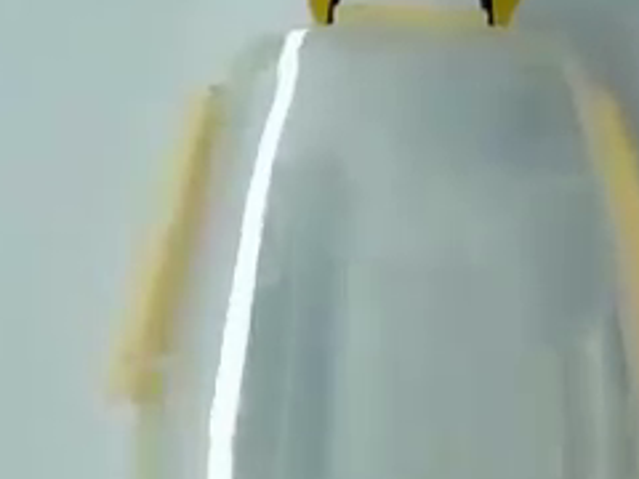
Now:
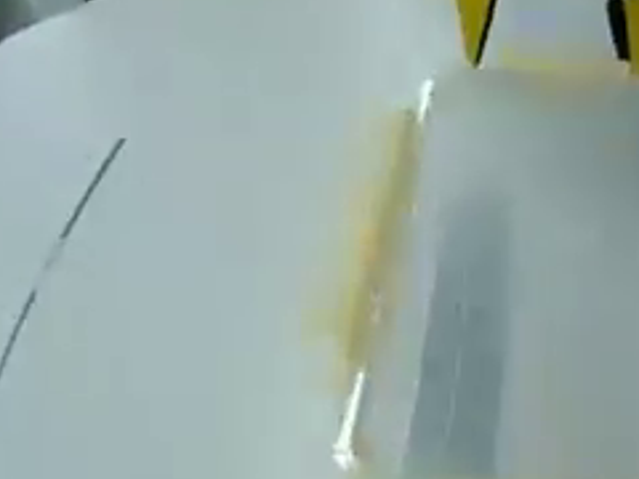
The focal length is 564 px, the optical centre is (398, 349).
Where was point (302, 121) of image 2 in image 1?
[124, 87]
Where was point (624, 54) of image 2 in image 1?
[486, 4]
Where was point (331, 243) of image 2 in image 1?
[148, 235]
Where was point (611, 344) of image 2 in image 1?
[466, 348]
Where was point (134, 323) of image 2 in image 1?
out of view
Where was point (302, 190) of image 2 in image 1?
[118, 171]
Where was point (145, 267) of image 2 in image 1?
out of view
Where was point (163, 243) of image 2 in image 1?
out of view
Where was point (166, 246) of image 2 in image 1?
out of view
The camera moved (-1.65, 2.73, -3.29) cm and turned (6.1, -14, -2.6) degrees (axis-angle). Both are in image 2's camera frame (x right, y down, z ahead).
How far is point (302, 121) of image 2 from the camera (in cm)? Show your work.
Match in image 1: (124, 87)
Lens distortion: too large to triangulate
Depth by eye ≈ 36.6 cm
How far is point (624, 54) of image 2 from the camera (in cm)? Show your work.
Match in image 1: (486, 4)
Lens distortion: too large to triangulate
Depth by eye ≈ 22.8 cm
